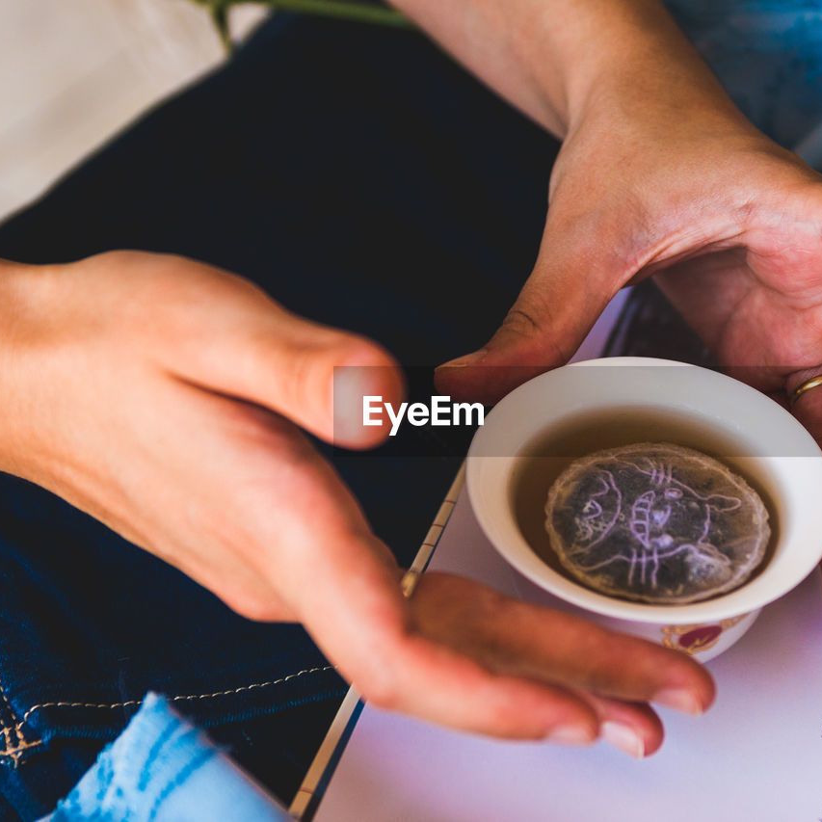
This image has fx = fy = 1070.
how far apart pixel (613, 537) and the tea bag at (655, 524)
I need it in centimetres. Approximately 1.1 cm
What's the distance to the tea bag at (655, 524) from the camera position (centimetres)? Approximately 26.9 cm
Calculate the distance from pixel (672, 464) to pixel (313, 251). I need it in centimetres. Approximately 15.6 cm
